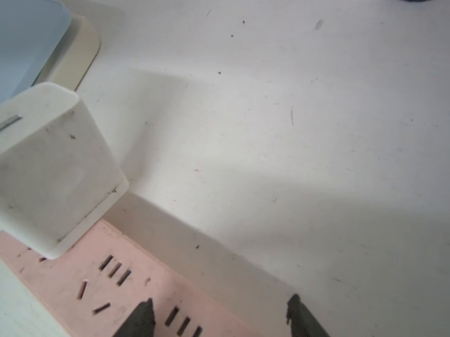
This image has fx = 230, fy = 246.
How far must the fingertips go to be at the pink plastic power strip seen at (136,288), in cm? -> 3.9
